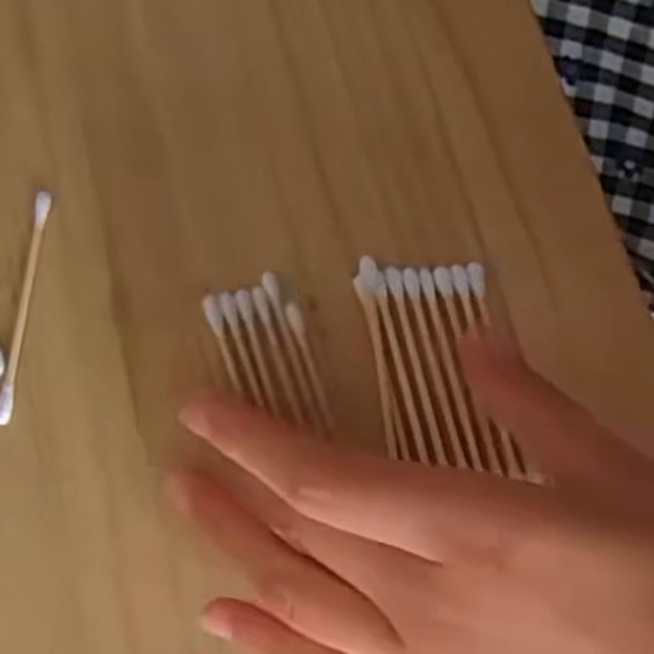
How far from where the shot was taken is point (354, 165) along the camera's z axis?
1.016ft

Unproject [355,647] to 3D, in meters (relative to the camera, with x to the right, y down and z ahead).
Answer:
(0.007, 0.078, 0.239)

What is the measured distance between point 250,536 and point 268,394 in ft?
0.158

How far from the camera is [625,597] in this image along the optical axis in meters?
0.213

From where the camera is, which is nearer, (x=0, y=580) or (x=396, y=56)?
(x=0, y=580)

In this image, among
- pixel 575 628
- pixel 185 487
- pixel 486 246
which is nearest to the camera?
pixel 575 628

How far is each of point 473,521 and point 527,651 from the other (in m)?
0.030

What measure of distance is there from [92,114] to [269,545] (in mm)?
150

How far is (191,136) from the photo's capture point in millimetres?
308

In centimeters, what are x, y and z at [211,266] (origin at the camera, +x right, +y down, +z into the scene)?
(-3.6, -1.9, 29.6)

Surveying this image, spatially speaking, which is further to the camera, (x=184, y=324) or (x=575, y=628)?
(x=184, y=324)

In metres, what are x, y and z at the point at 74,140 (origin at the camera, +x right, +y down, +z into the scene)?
(-0.082, -0.060, 0.298)

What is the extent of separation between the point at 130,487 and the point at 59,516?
0.022m

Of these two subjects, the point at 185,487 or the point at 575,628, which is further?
the point at 185,487

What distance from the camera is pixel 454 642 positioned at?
8.90 inches

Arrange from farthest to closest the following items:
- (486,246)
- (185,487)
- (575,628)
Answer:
(486,246), (185,487), (575,628)

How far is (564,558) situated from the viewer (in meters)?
0.214

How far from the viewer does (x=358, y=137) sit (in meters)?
0.311

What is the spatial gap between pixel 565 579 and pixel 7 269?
0.180 metres

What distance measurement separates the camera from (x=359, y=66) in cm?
31.6

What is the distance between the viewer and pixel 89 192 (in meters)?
0.296

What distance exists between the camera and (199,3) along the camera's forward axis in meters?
0.317

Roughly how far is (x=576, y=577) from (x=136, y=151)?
0.183 m
